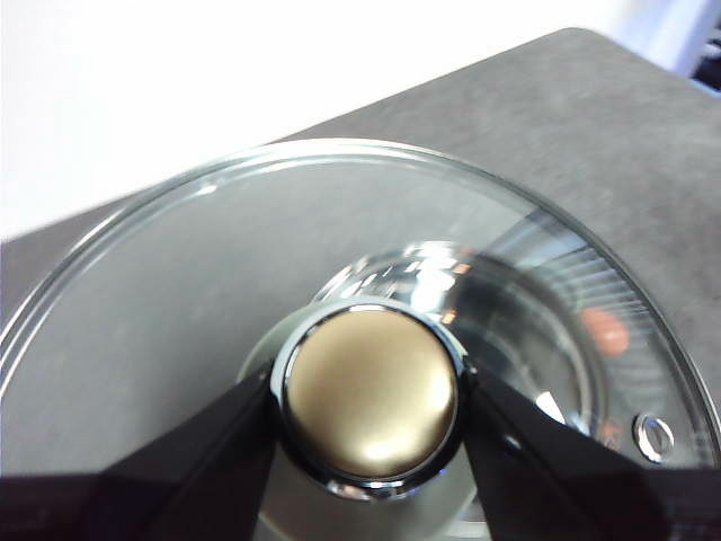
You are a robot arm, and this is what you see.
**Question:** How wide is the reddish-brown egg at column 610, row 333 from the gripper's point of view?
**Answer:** 0.4 in

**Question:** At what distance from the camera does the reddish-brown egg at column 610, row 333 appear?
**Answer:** 7.4 in

